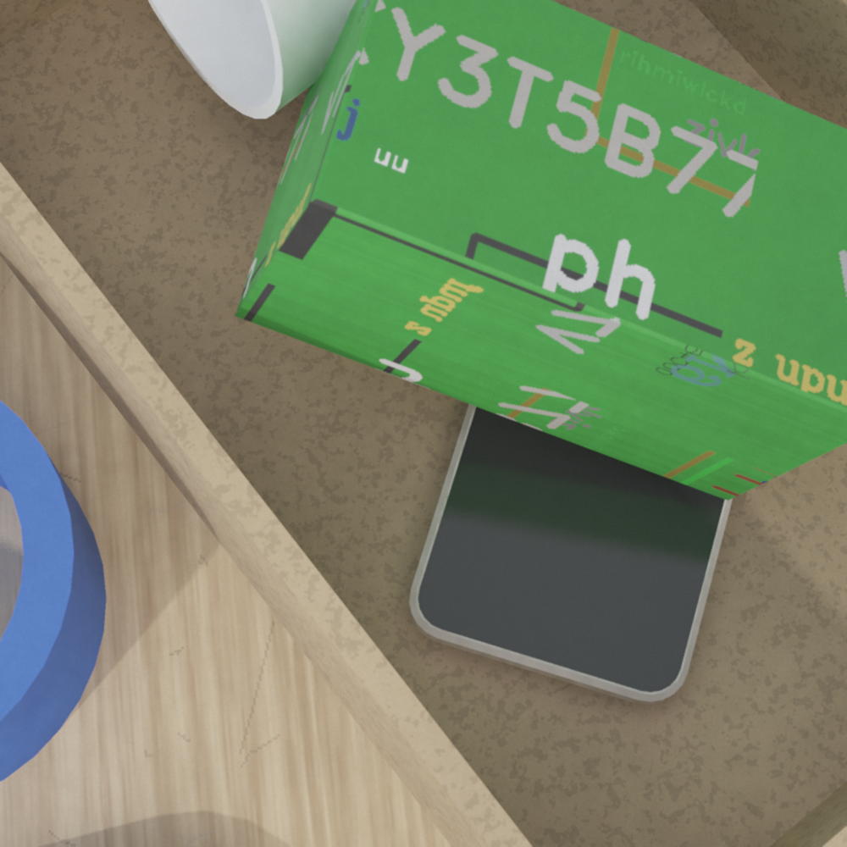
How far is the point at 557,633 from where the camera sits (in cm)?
40.7

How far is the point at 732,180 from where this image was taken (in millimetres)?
358

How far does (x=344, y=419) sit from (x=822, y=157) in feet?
0.446

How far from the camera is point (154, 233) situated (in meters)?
0.444

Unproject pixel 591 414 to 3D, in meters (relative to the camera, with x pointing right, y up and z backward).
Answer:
(0.038, 0.002, -0.386)

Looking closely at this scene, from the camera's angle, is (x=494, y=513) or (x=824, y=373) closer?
(x=824, y=373)

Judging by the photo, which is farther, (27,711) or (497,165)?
(27,711)

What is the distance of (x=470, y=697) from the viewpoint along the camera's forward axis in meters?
0.410

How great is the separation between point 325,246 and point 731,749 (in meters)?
0.162

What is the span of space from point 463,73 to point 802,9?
0.409 feet

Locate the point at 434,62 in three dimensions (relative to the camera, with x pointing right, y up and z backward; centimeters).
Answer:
(0.2, 7.3, -34.2)

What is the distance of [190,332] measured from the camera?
1.432 feet

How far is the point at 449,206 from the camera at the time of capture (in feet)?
1.096

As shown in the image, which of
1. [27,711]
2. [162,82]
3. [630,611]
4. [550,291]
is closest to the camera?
[550,291]

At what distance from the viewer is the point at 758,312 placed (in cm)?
35.1

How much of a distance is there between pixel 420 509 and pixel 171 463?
6.5 centimetres

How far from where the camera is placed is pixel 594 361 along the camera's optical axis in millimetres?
359

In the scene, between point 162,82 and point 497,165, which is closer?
point 497,165

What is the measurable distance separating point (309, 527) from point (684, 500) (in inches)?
3.66

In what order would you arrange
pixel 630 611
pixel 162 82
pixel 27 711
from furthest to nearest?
pixel 162 82, pixel 630 611, pixel 27 711

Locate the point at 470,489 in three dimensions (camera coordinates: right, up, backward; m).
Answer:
(0.012, -0.016, -0.417)

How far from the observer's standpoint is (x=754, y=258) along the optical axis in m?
0.354

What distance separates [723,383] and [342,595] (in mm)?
115
